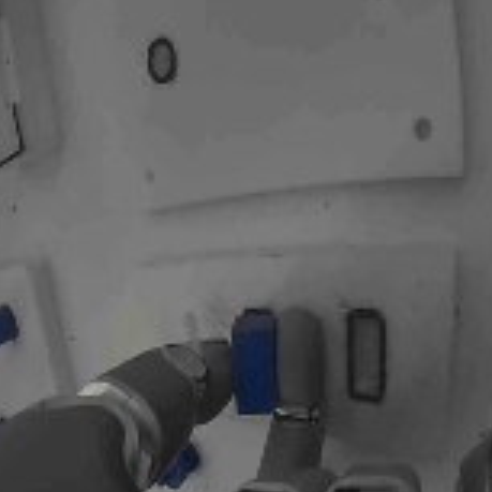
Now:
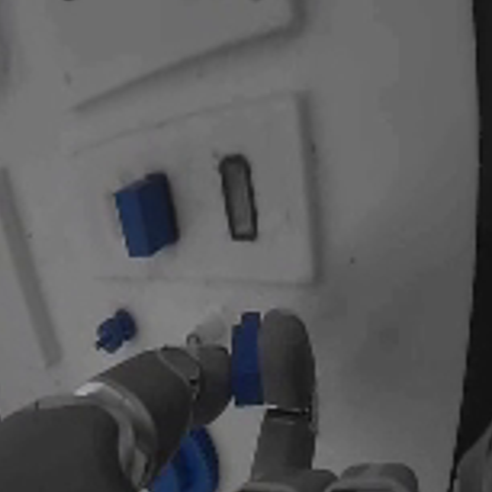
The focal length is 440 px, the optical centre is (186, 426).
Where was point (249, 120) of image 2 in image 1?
[390, 270]
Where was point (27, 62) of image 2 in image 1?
[89, 144]
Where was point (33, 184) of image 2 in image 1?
[84, 286]
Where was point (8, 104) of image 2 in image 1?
[59, 189]
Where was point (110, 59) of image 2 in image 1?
[213, 164]
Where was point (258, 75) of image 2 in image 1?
[402, 217]
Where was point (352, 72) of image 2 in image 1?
out of view
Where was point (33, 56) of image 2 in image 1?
[99, 138]
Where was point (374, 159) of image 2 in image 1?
out of view
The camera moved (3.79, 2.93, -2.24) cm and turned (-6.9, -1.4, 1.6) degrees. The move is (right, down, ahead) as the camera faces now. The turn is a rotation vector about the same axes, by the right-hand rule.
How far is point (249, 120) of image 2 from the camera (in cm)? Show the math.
Match in image 1: (390, 270)
Lens distortion: too large to triangulate
Depth ≈ 12.5 cm
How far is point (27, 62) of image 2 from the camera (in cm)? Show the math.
Match in image 1: (89, 144)
Lens distortion: too large to triangulate
Depth ≈ 17.6 cm
